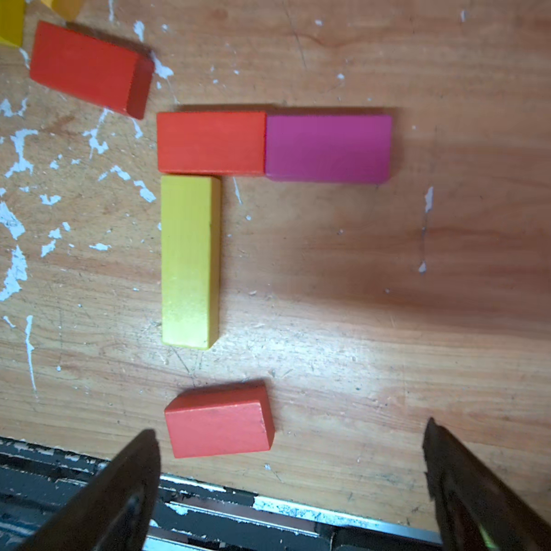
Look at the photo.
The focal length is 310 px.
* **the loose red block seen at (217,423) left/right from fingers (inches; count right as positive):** -2
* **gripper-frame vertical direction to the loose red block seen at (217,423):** down
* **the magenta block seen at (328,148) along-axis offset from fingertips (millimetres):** 96
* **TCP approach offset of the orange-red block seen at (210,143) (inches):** 4
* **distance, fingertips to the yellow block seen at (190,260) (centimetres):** 11
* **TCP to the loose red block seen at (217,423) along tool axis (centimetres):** 6
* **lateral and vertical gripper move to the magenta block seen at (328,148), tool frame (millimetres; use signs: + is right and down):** (+16, -70)
